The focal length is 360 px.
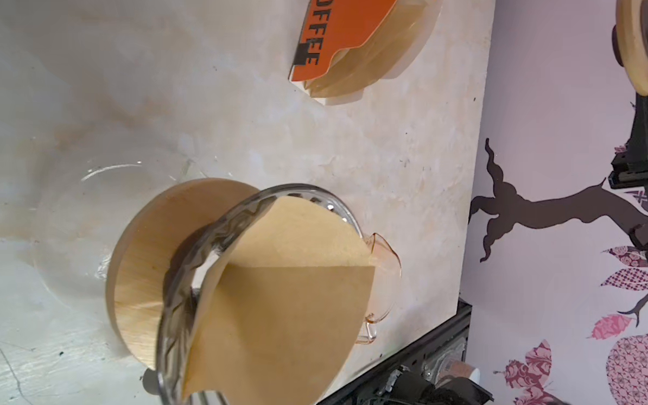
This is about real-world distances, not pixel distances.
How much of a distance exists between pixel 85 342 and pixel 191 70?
201mm

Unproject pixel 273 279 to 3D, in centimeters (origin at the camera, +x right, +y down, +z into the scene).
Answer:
(-2.6, 4.0, 20.3)

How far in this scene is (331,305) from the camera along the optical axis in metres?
0.19

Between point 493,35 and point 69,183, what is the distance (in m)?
0.79

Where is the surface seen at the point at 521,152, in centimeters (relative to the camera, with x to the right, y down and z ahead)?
(41.0, -9.6, 71.2)

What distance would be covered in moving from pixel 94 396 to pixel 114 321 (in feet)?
0.52

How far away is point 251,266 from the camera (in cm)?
20.7

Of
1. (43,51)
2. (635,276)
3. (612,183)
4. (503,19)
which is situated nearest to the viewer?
(43,51)

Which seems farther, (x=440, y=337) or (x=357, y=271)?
(x=440, y=337)

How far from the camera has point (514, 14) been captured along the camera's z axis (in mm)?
715

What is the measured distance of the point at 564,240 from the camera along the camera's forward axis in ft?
2.15

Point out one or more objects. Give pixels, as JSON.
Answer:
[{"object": "clear glass dripper", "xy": [178, 299]}]

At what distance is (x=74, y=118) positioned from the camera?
0.26m

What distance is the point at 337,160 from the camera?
43.0 centimetres

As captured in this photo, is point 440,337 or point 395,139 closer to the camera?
point 395,139

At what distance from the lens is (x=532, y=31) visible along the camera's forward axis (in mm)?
692

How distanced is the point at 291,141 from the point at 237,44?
0.09 metres

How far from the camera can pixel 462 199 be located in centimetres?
68.5
